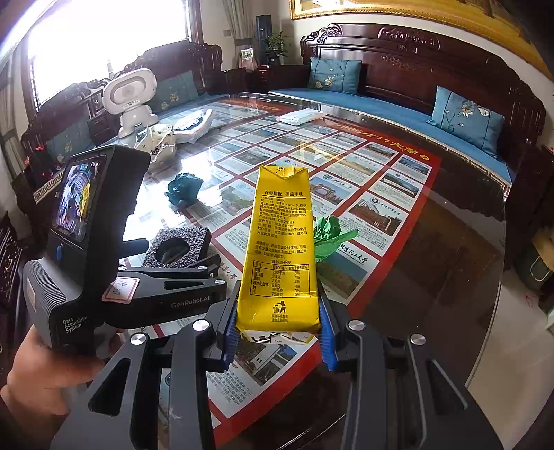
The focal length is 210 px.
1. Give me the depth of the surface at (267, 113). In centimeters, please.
62.4 centimeters.
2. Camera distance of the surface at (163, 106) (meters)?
1.463 meters.
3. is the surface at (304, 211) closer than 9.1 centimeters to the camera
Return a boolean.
False
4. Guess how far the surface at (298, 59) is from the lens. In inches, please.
63.5 inches.
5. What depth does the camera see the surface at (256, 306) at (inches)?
3.7 inches.
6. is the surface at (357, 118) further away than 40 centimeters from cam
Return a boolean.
True
